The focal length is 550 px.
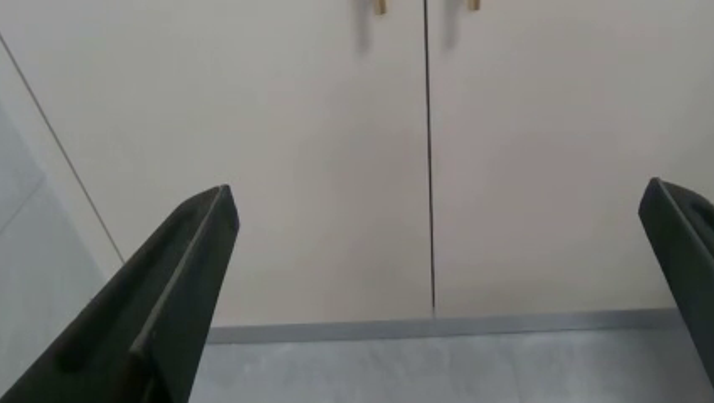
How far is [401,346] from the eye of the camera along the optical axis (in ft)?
2.81

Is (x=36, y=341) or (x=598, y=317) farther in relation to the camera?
(x=598, y=317)

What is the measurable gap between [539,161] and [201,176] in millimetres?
355

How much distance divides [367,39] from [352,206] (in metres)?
0.19

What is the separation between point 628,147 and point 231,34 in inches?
15.65

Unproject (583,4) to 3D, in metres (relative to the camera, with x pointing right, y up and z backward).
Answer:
(0.190, 0.165, -0.453)

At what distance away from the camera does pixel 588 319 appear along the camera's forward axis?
2.682 feet

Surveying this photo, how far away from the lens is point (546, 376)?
78.5cm

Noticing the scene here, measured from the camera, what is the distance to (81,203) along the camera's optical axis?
24.88 inches

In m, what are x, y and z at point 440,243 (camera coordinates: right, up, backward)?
(0.099, -0.050, -0.646)

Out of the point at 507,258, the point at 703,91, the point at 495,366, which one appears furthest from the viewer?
the point at 495,366

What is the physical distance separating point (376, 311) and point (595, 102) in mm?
382

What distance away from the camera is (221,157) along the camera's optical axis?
581mm

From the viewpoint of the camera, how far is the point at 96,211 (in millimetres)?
639

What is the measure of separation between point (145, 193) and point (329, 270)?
22.7 centimetres

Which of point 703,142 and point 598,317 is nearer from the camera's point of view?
point 703,142

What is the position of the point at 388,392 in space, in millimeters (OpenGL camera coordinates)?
(47, -283, -803)

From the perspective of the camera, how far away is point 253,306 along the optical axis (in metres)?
0.73

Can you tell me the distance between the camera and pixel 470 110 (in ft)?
1.73

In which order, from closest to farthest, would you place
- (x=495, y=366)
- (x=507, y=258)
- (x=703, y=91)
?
(x=703, y=91) < (x=507, y=258) < (x=495, y=366)

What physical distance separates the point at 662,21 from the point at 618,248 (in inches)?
11.09

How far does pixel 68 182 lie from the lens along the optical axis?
0.61 m

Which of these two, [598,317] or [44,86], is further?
[598,317]
